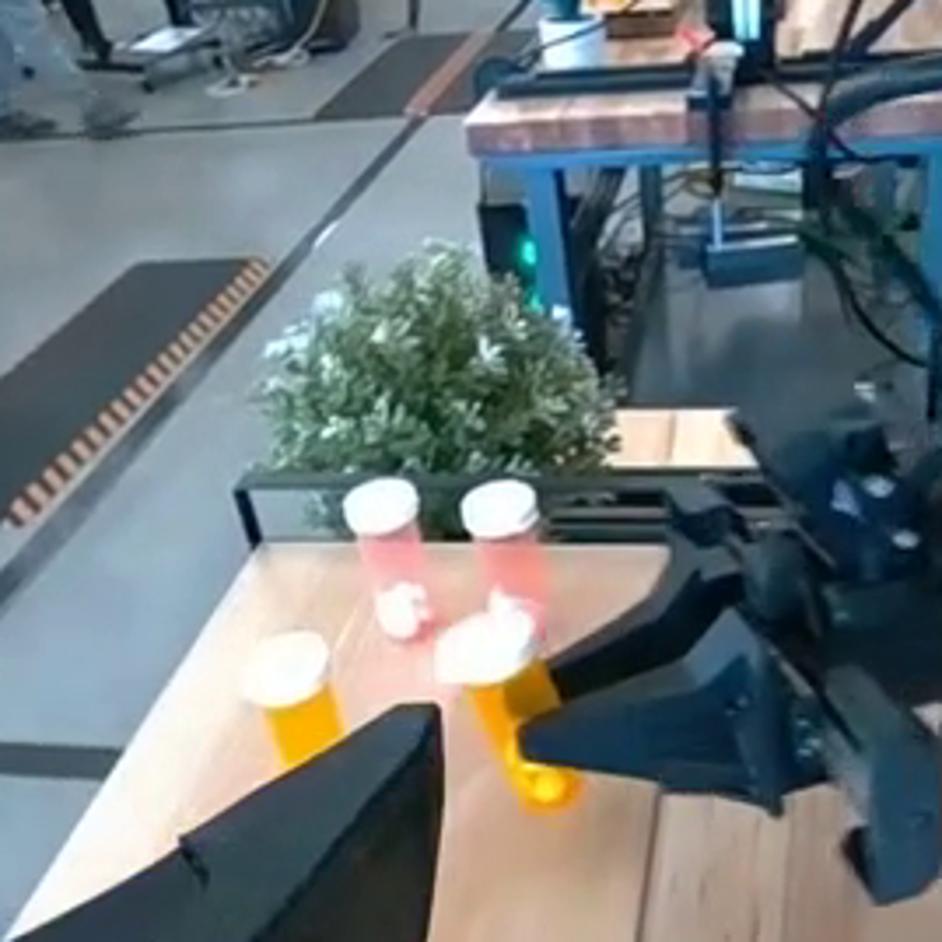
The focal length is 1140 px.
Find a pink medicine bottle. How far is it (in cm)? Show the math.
Location: (379, 502)
Edges: (378, 478), (395, 638)
Apparent size = √((395 − 378)² + (638 − 478)²) = 161 px
Actual size ≈ 6.5 cm
Depth = focal length × actual size ÷ apparent size = 1140 × 6.5 ÷ 161 = 46.0 cm
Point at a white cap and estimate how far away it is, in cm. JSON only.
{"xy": [506, 502], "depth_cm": 41.2}
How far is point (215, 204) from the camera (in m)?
3.922
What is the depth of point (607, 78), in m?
1.657
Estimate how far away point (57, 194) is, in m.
4.144
